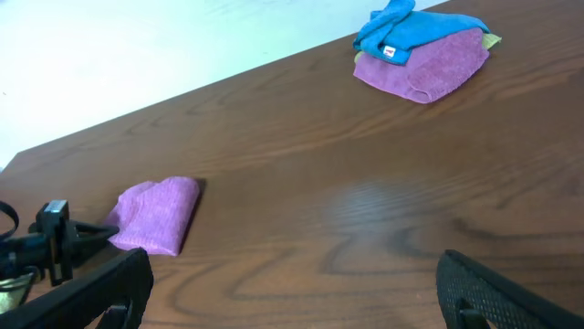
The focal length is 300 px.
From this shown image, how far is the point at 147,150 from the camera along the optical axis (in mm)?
721

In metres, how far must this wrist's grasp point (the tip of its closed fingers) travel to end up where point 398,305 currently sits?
0.29

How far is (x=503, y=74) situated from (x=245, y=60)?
572 millimetres

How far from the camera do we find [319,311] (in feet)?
1.16

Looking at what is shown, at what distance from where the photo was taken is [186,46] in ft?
2.48

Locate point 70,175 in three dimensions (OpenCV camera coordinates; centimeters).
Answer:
(-58.0, 3.2, 77.8)

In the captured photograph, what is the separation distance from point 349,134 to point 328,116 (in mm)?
70

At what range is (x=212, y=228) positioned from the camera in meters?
0.49

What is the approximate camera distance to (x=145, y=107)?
0.88m

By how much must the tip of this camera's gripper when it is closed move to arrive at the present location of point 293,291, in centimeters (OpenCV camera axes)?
(0.5, 13.0, 28.3)

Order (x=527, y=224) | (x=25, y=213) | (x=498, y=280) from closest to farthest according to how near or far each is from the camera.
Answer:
(x=498, y=280) → (x=527, y=224) → (x=25, y=213)

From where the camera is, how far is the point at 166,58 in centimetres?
77.8

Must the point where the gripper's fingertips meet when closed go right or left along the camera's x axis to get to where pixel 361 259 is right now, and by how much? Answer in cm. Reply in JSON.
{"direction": "right", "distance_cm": 9.2}

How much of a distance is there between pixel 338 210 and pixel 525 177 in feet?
0.78

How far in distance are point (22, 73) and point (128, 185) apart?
1.641 ft

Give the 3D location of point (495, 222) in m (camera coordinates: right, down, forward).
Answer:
(0.243, 0.070, 0.345)

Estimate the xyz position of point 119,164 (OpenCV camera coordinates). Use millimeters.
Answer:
(-416, 5, 722)

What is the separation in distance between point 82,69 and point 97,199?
0.39 m

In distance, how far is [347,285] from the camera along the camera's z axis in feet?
1.18

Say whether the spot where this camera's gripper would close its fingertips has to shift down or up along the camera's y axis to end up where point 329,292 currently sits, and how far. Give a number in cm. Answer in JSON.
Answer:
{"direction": "down", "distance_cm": 12.4}

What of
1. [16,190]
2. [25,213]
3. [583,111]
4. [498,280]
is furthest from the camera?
[16,190]

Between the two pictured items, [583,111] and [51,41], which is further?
[51,41]

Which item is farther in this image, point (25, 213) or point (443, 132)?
point (25, 213)

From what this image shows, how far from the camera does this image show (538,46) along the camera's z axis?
491 mm

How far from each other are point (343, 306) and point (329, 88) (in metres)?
0.43

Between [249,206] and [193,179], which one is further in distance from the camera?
[193,179]

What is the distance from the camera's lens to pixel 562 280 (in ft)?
0.95
